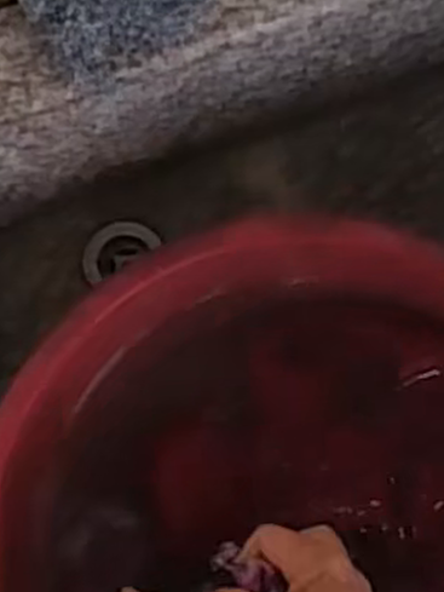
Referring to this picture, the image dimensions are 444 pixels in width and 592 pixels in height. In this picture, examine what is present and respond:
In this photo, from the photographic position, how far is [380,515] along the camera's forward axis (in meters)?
0.576

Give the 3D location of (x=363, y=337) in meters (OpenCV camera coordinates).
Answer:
(0.088, 0.025, 0.591)

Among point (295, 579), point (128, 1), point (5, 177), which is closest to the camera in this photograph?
point (295, 579)

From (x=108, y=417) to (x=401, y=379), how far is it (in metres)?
0.181

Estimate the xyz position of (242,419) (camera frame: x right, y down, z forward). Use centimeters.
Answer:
(1.3, 7.7, 59.2)

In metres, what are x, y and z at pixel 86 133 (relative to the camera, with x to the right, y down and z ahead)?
(-0.089, -0.105, 0.660)

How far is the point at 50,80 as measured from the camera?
524 millimetres

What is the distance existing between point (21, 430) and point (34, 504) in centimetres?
4.4

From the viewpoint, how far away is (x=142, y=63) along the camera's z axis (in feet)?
1.719

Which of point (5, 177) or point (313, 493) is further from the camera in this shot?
point (5, 177)

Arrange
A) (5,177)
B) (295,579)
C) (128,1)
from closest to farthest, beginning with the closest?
1. (295,579)
2. (128,1)
3. (5,177)

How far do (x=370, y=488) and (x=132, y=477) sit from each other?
0.148m

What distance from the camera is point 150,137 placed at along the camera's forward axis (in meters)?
0.687

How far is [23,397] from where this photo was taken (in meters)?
0.565

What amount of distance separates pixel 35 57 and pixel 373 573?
0.351m

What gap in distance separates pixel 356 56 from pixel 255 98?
7.5 centimetres

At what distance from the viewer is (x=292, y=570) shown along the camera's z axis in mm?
431

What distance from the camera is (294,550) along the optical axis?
0.437 m

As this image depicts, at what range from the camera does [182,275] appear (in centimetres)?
59.1

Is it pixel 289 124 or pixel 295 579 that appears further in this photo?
pixel 289 124

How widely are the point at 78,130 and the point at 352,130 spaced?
0.202 m

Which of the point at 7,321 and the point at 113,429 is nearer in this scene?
the point at 113,429

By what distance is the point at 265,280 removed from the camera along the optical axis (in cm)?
59.5
